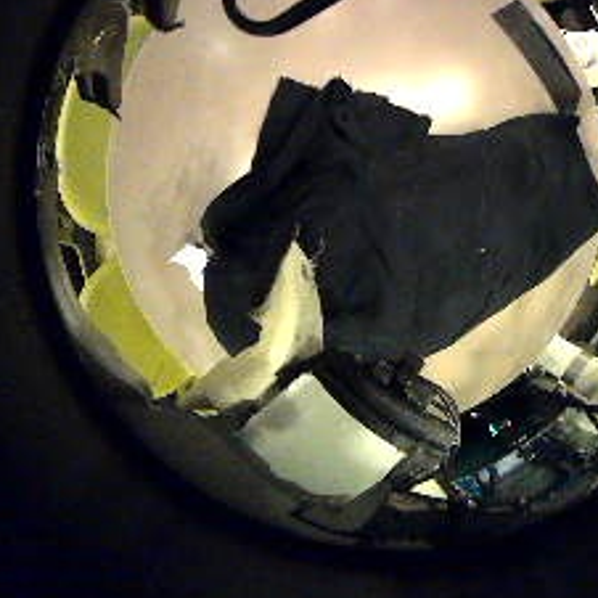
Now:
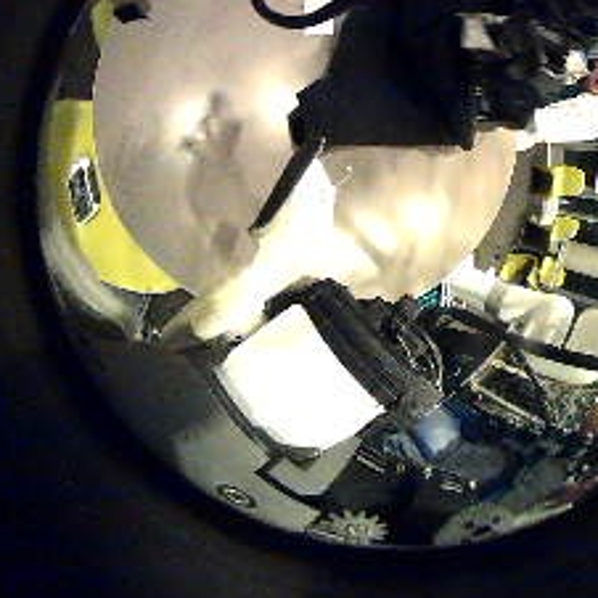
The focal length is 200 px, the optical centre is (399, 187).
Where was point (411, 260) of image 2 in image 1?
[490, 378]
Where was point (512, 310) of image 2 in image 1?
[583, 382]
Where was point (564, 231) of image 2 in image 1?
out of view
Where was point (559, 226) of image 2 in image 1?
out of view
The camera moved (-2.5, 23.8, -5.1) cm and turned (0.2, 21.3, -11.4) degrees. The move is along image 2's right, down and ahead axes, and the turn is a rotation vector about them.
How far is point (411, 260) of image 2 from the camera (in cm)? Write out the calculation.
In image 1: (490, 378)
Lens distortion: too large to triangulate
Depth by eye ≈ 32.8 cm
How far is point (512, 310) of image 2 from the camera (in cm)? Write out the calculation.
In image 1: (583, 382)
Lens distortion: too large to triangulate
Depth by eye ≈ 36.9 cm
